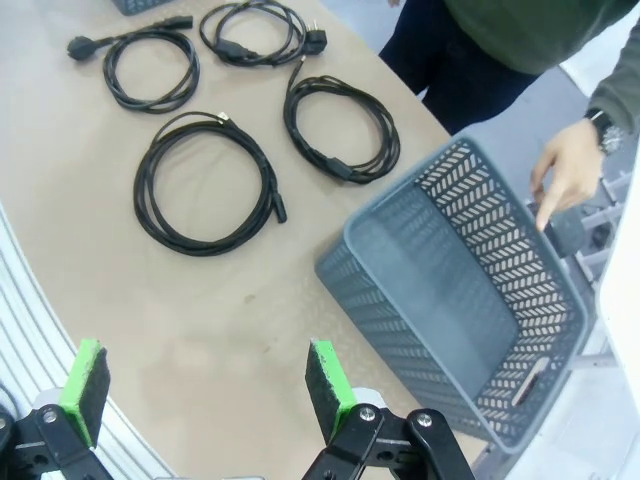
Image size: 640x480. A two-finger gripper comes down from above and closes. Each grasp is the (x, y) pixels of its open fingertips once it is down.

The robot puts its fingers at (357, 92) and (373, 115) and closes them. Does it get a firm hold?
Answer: No

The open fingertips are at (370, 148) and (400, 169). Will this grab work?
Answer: No

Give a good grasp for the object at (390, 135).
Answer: [[286, 84], [309, 105]]

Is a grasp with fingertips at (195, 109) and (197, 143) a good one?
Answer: Yes

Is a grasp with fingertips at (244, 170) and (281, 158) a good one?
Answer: Yes

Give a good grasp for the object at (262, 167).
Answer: [[242, 182], [284, 164]]

